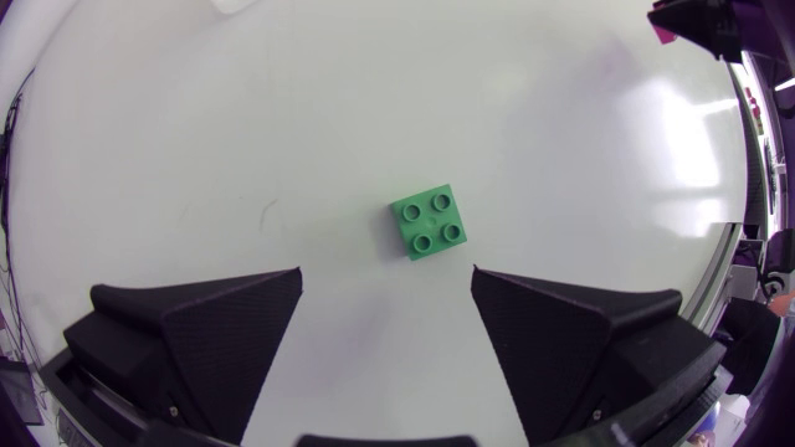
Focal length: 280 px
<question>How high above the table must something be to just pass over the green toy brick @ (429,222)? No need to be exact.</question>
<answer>0.02 metres.</answer>
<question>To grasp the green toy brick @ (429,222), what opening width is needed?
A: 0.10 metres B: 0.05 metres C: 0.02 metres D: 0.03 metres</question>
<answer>D</answer>
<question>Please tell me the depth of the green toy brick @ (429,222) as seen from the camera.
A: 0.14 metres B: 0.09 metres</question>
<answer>A</answer>
